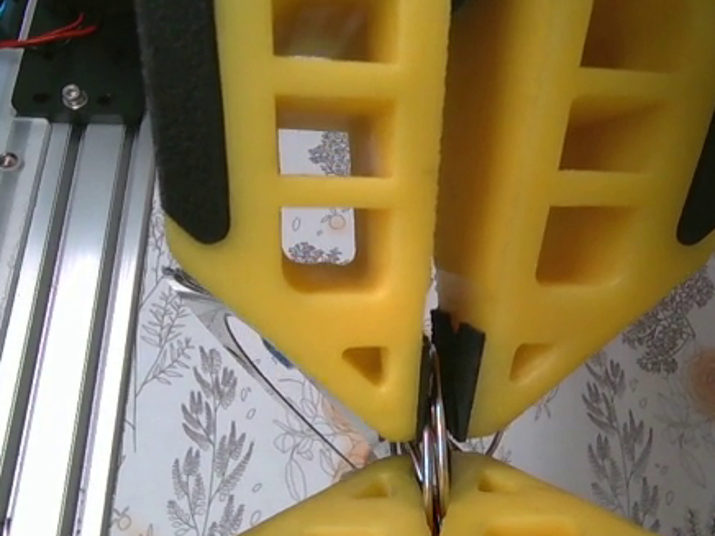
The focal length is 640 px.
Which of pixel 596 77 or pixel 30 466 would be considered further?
pixel 30 466

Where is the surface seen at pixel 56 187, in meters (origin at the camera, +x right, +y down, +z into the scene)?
(-0.165, -0.045, 0.370)

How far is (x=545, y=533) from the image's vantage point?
70mm

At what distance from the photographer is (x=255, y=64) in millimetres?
55

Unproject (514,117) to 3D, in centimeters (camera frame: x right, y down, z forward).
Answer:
(1.5, -1.5, 6.1)

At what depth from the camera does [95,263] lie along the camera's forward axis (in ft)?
1.157

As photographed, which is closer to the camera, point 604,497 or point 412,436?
point 412,436

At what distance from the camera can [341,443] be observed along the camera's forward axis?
12.49 inches

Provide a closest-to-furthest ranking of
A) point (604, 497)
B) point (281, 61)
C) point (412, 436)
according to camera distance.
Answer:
point (281, 61) → point (412, 436) → point (604, 497)

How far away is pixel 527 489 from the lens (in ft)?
0.253

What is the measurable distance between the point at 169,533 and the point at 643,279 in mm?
285

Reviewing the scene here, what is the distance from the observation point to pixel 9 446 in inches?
12.45

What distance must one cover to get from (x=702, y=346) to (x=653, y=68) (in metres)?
0.328

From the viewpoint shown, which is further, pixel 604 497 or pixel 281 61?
pixel 604 497

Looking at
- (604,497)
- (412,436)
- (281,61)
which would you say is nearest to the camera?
(281,61)

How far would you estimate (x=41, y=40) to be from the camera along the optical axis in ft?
1.282

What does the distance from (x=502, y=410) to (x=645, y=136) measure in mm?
36

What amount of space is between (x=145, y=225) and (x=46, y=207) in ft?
0.178

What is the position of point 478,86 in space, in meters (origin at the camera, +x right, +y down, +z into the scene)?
(0.014, -0.021, 0.073)

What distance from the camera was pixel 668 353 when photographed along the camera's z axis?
0.338 m

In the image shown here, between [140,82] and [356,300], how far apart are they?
362 millimetres

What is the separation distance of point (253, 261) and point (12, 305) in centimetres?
32.4

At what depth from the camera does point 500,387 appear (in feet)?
0.244
